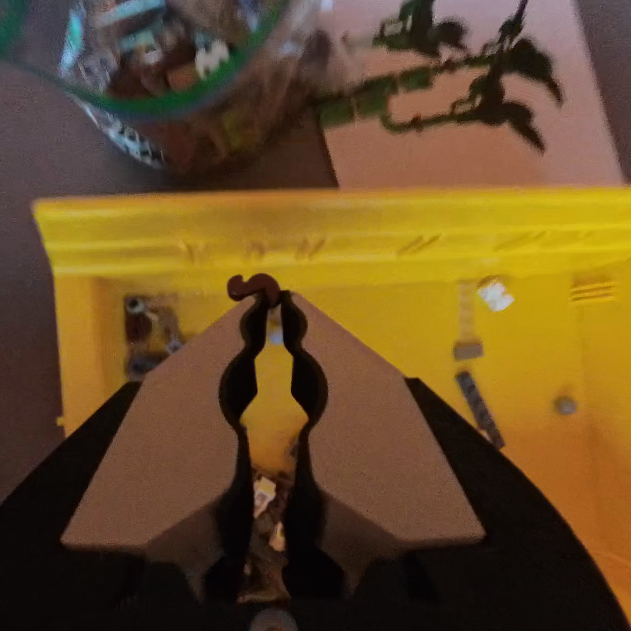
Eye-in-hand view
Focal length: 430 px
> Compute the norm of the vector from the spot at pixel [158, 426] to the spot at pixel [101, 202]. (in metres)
About 0.077 m
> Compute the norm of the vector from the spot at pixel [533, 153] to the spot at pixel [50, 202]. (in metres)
About 0.267 m
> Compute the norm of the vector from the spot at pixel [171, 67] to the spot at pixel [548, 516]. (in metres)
About 0.224 m
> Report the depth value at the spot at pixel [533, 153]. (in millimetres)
About 278 mm
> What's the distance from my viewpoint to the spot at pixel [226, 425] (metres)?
About 0.082 m
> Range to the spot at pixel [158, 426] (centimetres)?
About 8.1 cm
